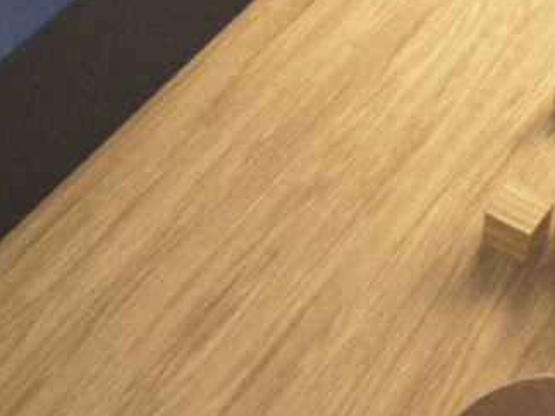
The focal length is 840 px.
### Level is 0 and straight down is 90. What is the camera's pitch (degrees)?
52

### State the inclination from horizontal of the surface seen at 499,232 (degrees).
90

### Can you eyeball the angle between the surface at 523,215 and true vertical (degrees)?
90

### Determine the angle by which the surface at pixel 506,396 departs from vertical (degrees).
5

